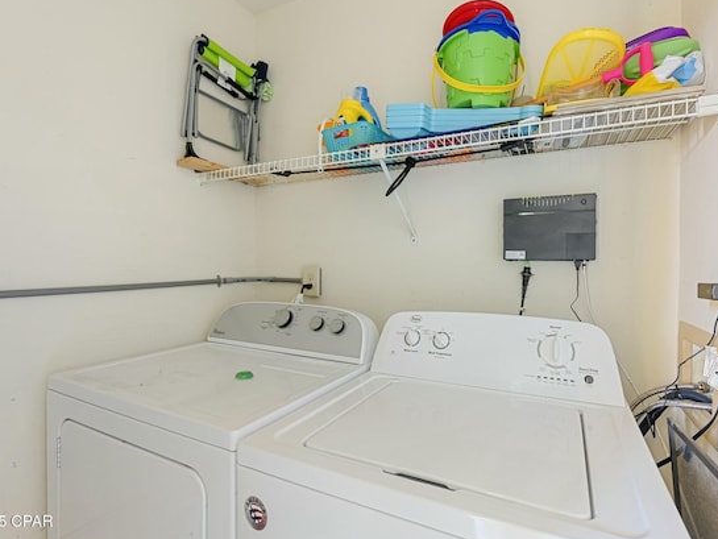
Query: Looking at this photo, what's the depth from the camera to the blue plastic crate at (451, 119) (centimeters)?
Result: 115.2 centimeters
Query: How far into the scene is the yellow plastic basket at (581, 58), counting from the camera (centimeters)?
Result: 114.8 centimeters
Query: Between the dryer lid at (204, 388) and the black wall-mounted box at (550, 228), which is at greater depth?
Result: the black wall-mounted box
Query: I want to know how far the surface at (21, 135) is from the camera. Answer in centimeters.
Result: 111.2 centimeters
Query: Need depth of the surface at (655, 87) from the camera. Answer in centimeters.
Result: 98.4 centimeters
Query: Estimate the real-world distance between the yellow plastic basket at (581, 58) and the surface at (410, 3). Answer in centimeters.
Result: 66.6 centimeters
